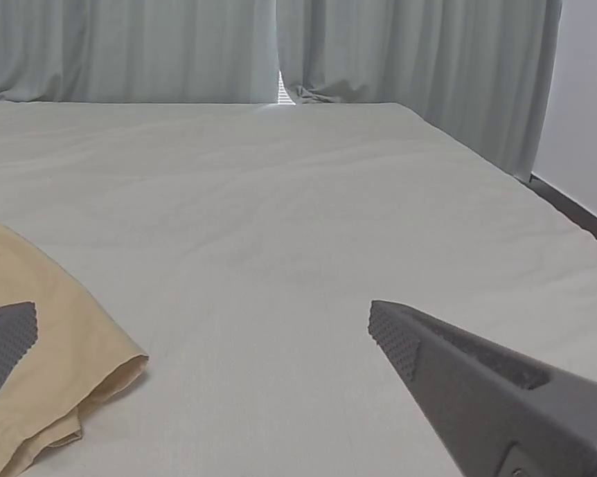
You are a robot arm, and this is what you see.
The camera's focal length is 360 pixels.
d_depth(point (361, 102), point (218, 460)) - 114.6cm.
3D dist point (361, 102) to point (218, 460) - 142.3cm.
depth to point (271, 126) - 112.6cm.
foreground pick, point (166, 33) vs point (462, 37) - Point (166, 33).
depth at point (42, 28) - 101.0cm.
